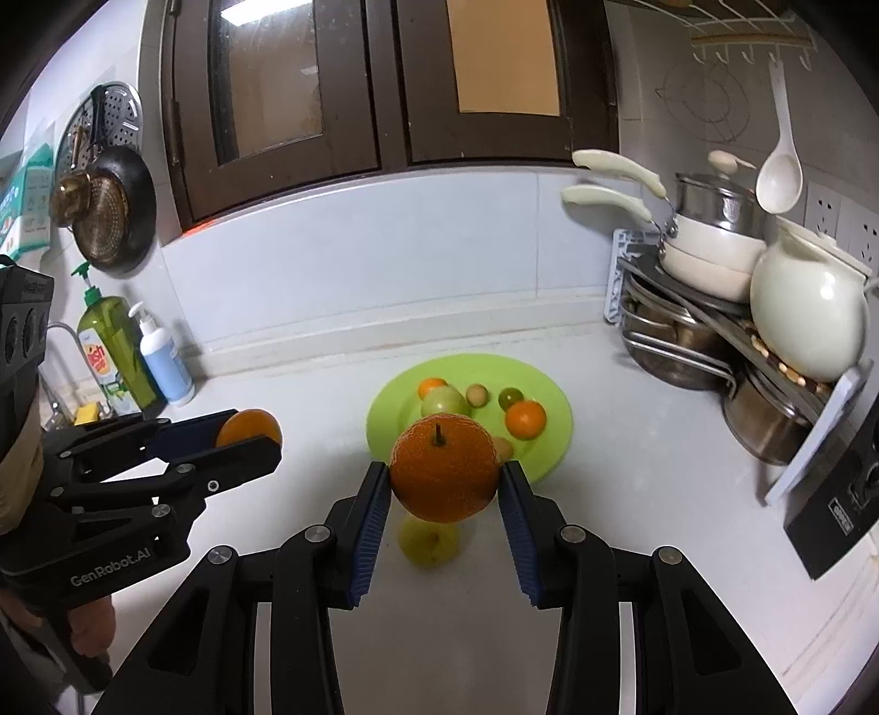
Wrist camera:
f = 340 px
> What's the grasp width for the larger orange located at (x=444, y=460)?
37 millimetres
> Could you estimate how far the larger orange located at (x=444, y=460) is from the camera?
106 millimetres
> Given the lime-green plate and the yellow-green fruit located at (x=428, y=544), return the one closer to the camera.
The yellow-green fruit
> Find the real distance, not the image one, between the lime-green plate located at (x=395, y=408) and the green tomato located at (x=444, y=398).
70 millimetres
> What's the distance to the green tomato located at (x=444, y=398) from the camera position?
342 millimetres
